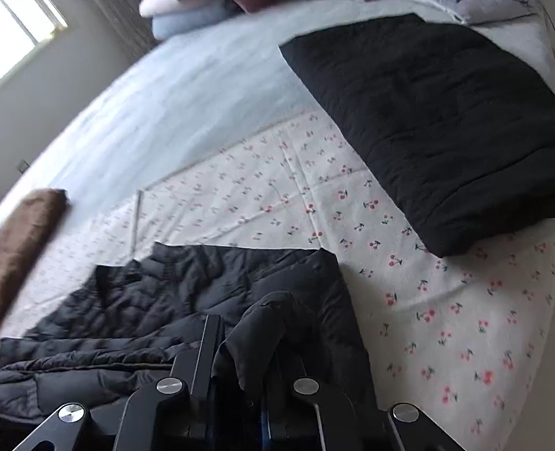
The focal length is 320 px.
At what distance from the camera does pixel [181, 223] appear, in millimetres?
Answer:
The camera is 481 mm from pixel [181, 223].
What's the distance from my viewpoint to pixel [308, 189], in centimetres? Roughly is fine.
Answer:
Its depth is about 43 cm.
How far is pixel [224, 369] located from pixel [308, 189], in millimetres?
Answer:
Best guess: 359 mm.
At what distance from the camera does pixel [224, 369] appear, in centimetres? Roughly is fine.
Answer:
The camera is 8 cm from pixel [224, 369].
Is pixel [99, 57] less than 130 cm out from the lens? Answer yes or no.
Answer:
no
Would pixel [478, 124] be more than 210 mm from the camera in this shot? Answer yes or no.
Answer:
yes
